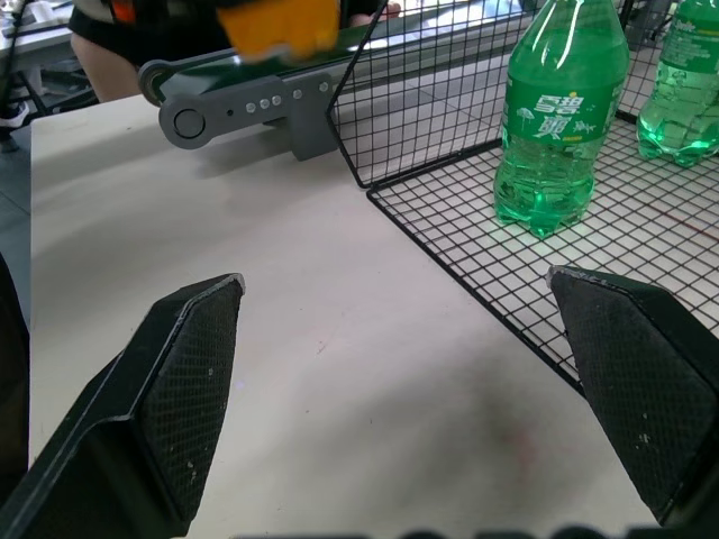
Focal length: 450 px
### please estimate depth for the surface at (706, 286)
A: 0.11 meters B: 0.24 meters
B

### Which is nearest the camera out of the surface at (657, 261) and the surface at (412, 441)?
A: the surface at (412, 441) B: the surface at (657, 261)
A

### what is distance of the surface at (484, 199) to the camera
A: 0.15 meters B: 0.32 meters
B

### Estimate the distance between the camera and the surface at (549, 335).
A: 0.11 meters B: 0.22 meters C: 0.06 meters D: 0.03 meters
B

### How far apart are the surface at (451, 434) and the surface at (657, 261) in real space, point to point?
A: 0.11 meters B: 0.17 meters
B

### Looking at this photo, what's the depth of the surface at (369, 457)?
A: 1.34 meters B: 0.35 meters C: 0.18 meters D: 0.69 meters
C

### Could you tell me how far apart the surface at (412, 441) and the surface at (484, 199) really are?
A: 0.10 meters B: 0.20 meters C: 0.39 meters D: 0.05 meters
B

